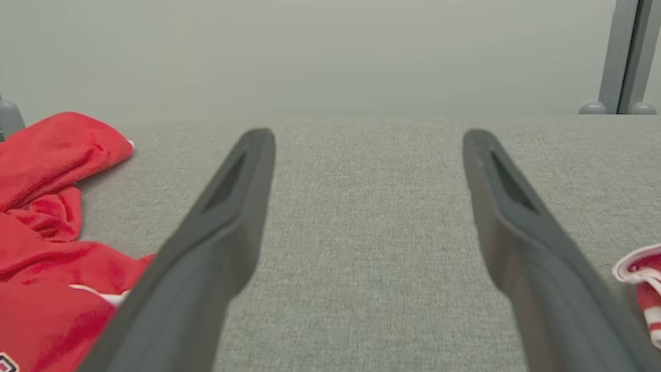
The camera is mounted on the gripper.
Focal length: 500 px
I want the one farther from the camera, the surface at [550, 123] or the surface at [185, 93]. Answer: surface at [185, 93]
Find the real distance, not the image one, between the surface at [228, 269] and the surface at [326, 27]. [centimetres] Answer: 66.2
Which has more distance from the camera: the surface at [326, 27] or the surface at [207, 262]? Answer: surface at [326, 27]
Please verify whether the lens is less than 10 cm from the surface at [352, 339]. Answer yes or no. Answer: No
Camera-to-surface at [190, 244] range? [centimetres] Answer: 7.9
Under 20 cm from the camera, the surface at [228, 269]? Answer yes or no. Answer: Yes
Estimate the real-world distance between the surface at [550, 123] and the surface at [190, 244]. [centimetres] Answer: 39.6
